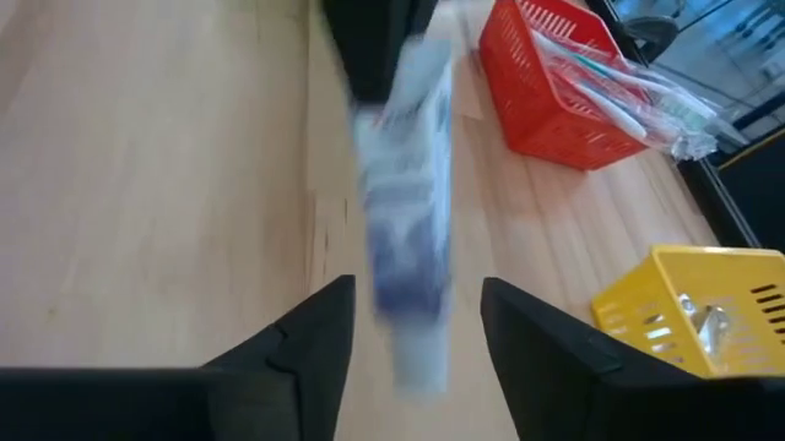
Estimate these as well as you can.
the white-and-blue toothpaste tube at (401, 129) sideways correction - Left by 0.007 m
the yellow basket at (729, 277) L/R of the fingertips - Right
end effector approach offset of the yellow basket - 0.148 m
depth at the white-and-blue toothpaste tube - 0.113 m
